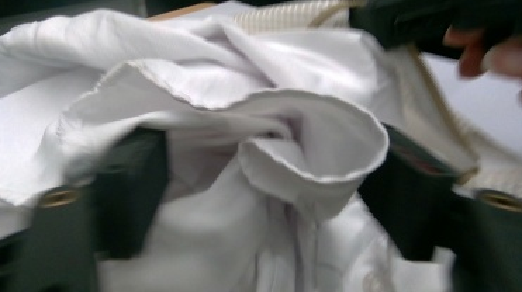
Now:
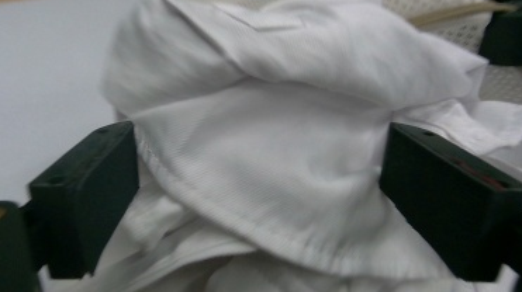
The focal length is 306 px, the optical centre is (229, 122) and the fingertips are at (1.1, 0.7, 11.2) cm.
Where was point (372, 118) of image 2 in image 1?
[250, 107]
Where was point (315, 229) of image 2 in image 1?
[202, 213]
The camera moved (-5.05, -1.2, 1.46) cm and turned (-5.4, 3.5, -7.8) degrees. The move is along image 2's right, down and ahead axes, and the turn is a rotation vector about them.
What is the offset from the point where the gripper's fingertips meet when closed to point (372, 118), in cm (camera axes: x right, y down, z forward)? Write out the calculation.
Same point in image 1: (250, 107)
Lens distortion: small
Corrected for the turn = (250, 107) rotated by (5.4, -3.5, 7.8) degrees = (235, 80)
Disparity in x = 235 - 372 = -137 px
Pixels from centre = 235 - 229 = 6 px
Depth = (focal length * move right - pixels from centre * move ahead) / disparity = (306 * (-5.05) - 6 * 1.46) / (-137) = (-1545.3 - 8.76) / (-137) = -1554.06 / (-137) = 11.3 cm
Right of the camera = (x - centre x) * depth / focal length = (372 - 229) * 11.3 / 306 = 5.3 cm
Down from the camera = (y - centre y) * depth / focal length = (118 - 122) * 11.3 / 306 = -0.1 cm
From the fingertips = (right, down, depth) - fingertips = (5.3, -0.1, 11.3) - (1.1, 0.7, 11.2) = (4.2, -0.8, 0.1) cm
Between the fingers? maybe
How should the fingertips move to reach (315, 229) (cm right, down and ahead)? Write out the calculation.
Same point in image 1: (202, 213)
Lens distortion: small
Corrected for the turn = (202, 213) rotated by (5.4, -3.5, 7.8) degrees = (174, 177)
Disparity in x = 174 - 315 = -141 px
Pixels from centre = 174 - 229 = -55 px
Depth = (focal length * move right - pixels from centre * move ahead) / disparity = (306 * (-5.05) - (-55) * 1.46) / (-141) = (-1545.3 - (-80.3)) / (-141) = -1465 / (-141) = 10.4 cm
Right of the camera = (x - centre x) * depth / focal length = (315 - 229) * 10.4 / 306 = 2.9 cm
Down from the camera = (y - centre y) * depth / focal length = (229 - 122) * 10.4 / 306 = 3.6 cm
From the fingertips = (right, down, depth) - fingertips = (2.9, 3.6, 10.4) - (1.1, 0.7, 11.2) = (1.8, 2.9, -0.8) cm
Between the fingers? no
